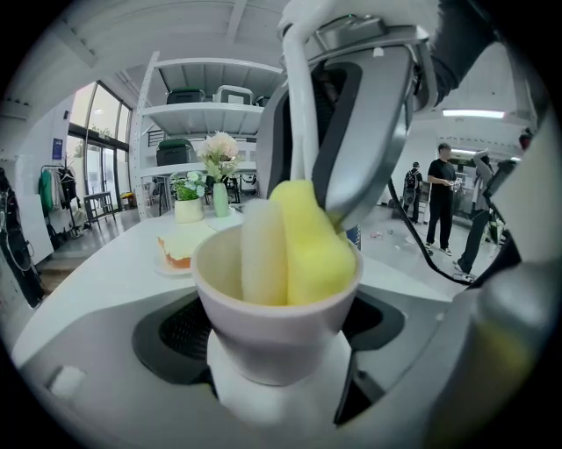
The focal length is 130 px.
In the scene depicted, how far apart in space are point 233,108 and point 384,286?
1.12 meters

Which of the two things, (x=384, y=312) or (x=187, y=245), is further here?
(x=187, y=245)

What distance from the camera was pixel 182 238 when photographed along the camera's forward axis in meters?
0.21

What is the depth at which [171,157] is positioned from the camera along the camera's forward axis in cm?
76.7

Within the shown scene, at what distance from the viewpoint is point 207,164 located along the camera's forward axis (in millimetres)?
366

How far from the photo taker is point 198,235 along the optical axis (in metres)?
0.23

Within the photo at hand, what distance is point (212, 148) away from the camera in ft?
1.07

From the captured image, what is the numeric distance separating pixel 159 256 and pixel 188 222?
22.8 cm

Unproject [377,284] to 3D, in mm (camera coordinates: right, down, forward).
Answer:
(136, 85, 147)

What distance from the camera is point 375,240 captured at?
5.861ft

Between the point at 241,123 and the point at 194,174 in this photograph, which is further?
the point at 241,123

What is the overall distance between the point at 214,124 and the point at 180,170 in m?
0.60

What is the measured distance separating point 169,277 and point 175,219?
1.271 feet

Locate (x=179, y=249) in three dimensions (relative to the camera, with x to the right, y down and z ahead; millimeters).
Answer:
(-156, 42, 180)

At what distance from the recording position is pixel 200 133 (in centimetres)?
109.7

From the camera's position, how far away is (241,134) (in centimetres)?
129.0

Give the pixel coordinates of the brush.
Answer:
(299, 251)

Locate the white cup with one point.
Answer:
(271, 324)

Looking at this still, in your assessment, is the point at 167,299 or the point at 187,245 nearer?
the point at 167,299
